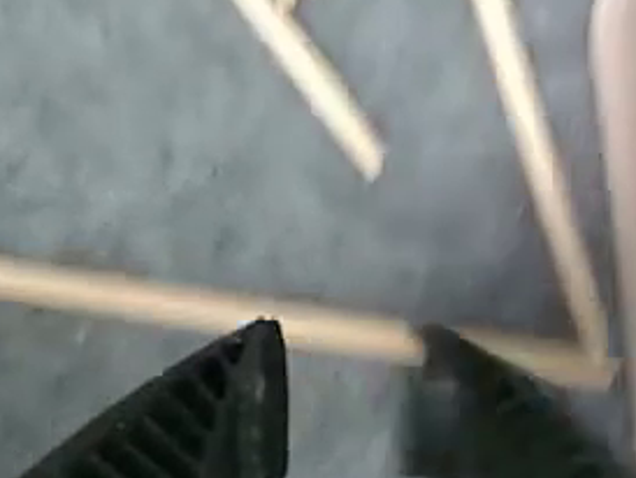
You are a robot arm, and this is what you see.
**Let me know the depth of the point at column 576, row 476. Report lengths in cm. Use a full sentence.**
Relative to the camera, the point at column 576, row 476 sits at a depth of 10.7 cm.

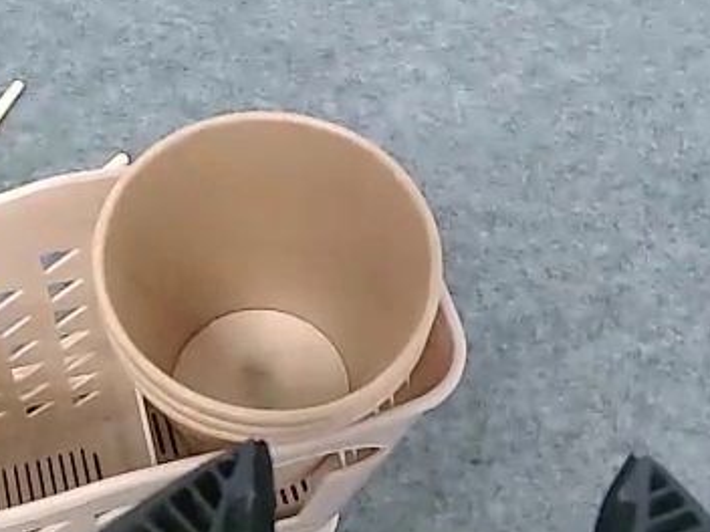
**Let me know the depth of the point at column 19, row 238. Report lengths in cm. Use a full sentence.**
Relative to the camera, the point at column 19, row 238 sits at a depth of 21.9 cm.

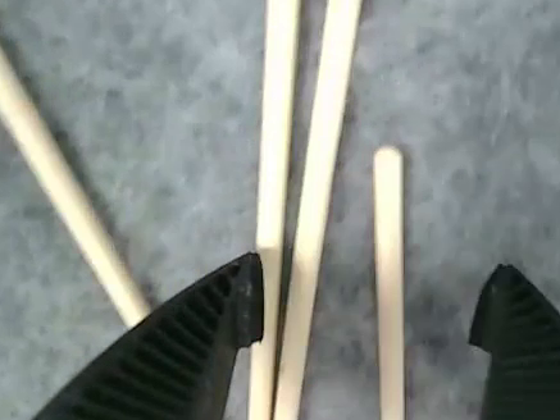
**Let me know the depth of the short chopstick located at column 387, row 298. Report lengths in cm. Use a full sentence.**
Relative to the camera, the short chopstick located at column 387, row 298 sits at a depth of 13.0 cm.

